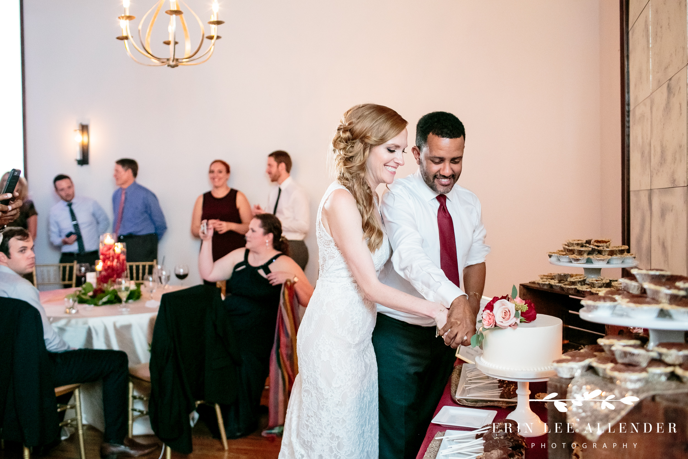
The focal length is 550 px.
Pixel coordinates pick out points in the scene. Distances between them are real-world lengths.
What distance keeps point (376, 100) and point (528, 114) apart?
4.73 ft

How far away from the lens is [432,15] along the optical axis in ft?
17.2

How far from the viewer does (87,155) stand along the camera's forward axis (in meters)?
6.19

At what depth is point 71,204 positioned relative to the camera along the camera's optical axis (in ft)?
18.9

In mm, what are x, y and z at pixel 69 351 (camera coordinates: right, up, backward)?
(-1457, -646, -2900)

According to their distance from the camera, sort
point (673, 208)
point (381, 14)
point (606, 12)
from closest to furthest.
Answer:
point (673, 208) → point (606, 12) → point (381, 14)

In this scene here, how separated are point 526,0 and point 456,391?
4341mm

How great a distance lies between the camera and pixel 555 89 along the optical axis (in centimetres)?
494

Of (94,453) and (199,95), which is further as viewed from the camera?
(199,95)

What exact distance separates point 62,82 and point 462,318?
6.14 m

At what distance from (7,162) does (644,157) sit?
6.14 metres

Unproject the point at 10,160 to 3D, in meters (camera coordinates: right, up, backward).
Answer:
(-3.68, 0.76, -6.04)

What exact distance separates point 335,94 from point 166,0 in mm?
2035

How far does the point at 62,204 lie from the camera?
5.77m

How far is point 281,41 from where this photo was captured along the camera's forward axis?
18.8 feet

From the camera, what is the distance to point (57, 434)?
105 inches

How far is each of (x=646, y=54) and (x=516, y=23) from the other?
2521mm

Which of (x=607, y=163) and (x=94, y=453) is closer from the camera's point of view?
(x=94, y=453)

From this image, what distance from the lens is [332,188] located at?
184cm

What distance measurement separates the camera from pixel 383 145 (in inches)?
72.1

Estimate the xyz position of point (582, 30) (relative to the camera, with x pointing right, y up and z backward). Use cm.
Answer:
(212, 177, -486)

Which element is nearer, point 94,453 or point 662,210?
point 662,210

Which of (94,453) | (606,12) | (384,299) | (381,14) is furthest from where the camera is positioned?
(381,14)
